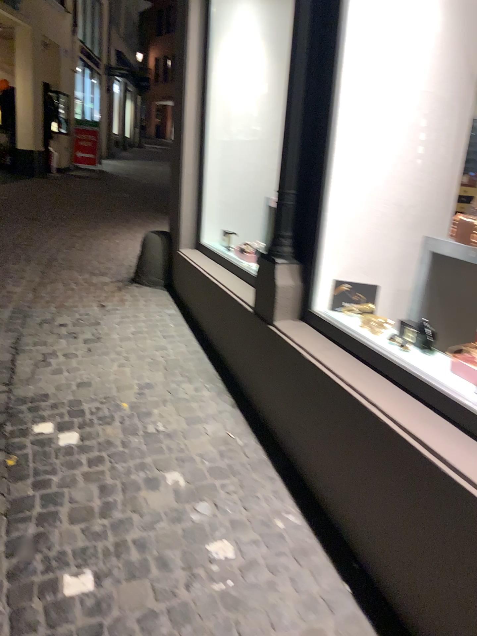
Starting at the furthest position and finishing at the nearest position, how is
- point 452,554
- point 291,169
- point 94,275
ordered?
point 94,275 → point 291,169 → point 452,554

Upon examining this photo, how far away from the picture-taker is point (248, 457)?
7.68ft

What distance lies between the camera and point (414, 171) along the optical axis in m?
2.46

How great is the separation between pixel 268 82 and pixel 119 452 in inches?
123

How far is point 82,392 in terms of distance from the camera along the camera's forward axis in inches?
110

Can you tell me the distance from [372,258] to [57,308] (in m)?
2.41

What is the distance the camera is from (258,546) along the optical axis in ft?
6.00

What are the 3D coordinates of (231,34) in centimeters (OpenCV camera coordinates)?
(-5, -208, 397)

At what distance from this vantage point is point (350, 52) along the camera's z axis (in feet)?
7.32

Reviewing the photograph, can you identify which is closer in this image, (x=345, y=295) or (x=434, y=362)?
(x=434, y=362)

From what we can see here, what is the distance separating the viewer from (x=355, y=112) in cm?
229

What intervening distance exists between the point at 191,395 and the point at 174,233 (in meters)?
1.94

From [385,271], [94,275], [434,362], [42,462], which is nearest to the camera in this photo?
[434,362]

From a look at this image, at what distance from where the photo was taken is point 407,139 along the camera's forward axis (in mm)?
2395

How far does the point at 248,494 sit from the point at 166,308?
2.25 metres

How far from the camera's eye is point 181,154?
4152 millimetres

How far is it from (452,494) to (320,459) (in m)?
0.73

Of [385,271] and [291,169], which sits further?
[385,271]

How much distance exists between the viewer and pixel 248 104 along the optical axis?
412 cm

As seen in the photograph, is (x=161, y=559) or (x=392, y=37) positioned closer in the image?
(x=161, y=559)

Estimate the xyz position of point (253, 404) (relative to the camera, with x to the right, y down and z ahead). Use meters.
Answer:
(0.08, 0.49, 2.74)

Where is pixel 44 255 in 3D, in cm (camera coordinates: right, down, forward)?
(-178, -51, 486)

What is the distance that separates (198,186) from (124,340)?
58.2 inches
